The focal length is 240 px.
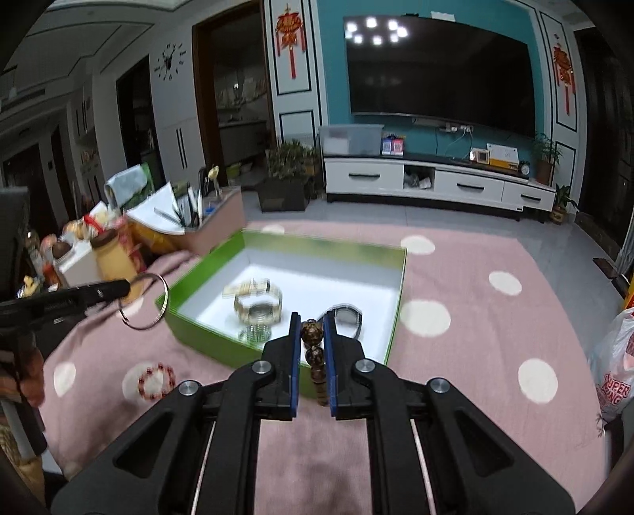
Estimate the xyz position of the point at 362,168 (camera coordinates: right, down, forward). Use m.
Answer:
(0.359, -0.651, 1.694)

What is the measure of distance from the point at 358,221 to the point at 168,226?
4.384 feet

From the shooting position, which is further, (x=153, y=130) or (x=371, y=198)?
(x=153, y=130)

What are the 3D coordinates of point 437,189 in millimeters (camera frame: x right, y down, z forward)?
(922, -505, 1606)

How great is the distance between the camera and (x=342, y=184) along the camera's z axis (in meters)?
1.809

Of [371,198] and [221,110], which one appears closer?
[371,198]

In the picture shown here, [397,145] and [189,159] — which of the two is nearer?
[397,145]

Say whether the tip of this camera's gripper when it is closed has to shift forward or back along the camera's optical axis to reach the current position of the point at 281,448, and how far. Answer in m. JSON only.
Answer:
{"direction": "forward", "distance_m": 0.045}

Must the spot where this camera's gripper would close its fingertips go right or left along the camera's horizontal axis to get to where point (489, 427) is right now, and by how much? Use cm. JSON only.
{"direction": "right", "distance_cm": 4.8}

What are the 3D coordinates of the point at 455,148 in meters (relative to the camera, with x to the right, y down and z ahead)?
(1.187, -0.909, 1.639)

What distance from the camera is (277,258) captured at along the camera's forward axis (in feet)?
1.341

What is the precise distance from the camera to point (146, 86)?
2561mm

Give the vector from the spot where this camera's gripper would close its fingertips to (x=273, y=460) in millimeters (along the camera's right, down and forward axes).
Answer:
(-38, 148, 33)

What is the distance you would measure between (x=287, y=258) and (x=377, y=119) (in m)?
1.844

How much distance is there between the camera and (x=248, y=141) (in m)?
3.281

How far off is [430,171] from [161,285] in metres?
1.841

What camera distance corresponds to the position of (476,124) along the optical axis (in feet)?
4.671

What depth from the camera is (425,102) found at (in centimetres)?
148.7

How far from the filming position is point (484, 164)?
1.507 meters

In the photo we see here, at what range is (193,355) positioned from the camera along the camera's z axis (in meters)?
0.272

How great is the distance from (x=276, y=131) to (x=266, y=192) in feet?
2.196

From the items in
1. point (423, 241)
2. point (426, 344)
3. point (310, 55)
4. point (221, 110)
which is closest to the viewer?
point (426, 344)

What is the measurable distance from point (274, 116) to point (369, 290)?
2.107m

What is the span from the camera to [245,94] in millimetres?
3365

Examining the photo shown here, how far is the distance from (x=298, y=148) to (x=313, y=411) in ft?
6.422

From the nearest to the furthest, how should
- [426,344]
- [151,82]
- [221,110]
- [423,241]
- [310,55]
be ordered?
[426,344] → [423,241] → [310,55] → [151,82] → [221,110]

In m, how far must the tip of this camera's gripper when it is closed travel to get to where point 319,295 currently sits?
0.231
